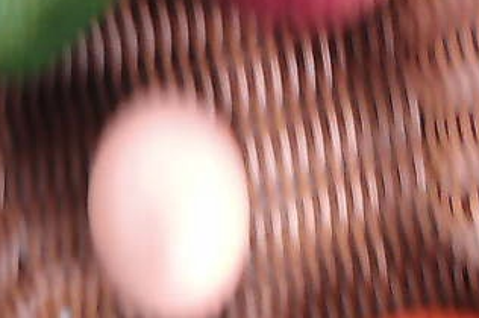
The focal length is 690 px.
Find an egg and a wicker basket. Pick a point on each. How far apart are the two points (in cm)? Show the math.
Egg: pixel (167, 183), depth ~ 17.3 cm
Wicker basket: pixel (450, 150), depth ~ 20.5 cm
Offset across the image ~ 8.2 cm
Depth offset = 20.5 - 17.3 = 3.2 cm
Straight-line distance = sqrt(offset across the image**2 + depth offset**2) = sqrt(8.2**2 + 3.2**2) = 8.8 cm
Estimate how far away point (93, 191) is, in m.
0.183
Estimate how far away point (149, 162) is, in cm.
17.3
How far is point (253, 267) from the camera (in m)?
0.214
